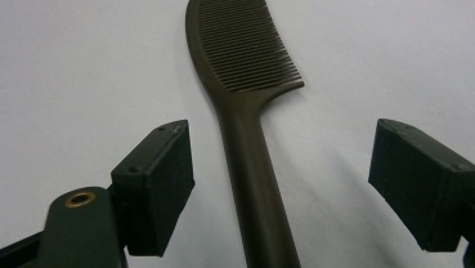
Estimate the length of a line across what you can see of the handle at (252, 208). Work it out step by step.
True size ≈ 1.8 cm
Endpoints: (237, 212), (280, 201)
Size in pixels = √((280 - 237)² + (212 - 201)²) = 44 px
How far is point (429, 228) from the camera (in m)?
0.071
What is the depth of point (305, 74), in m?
0.144
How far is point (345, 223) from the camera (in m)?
0.108
